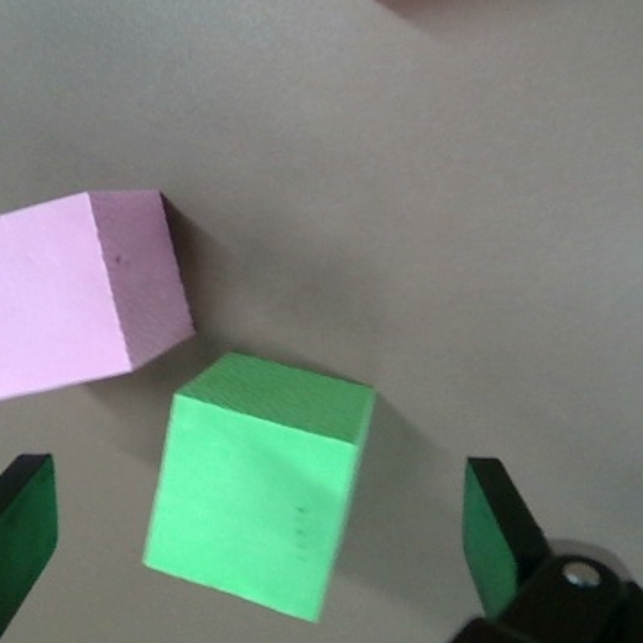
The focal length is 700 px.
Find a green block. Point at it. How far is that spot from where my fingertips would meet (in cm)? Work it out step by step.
Where the fingertips would meet: at (259, 495), depth ≈ 16.4 cm
Green block: at (258, 480), depth ≈ 21.9 cm
Forward = object depth - fingertip depth = 21.9 - 16.4 = 5.5 cm
Right of the fingertips ≈ -0.4 cm
Down from the fingertips ≈ 1.6 cm
Total distance = √(forward² + right² + down²) = √(5.5² + (-0.4)² + 1.6²) = 5.7 cm
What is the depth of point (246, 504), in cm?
22.0
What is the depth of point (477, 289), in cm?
25.9
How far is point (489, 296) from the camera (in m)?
0.258
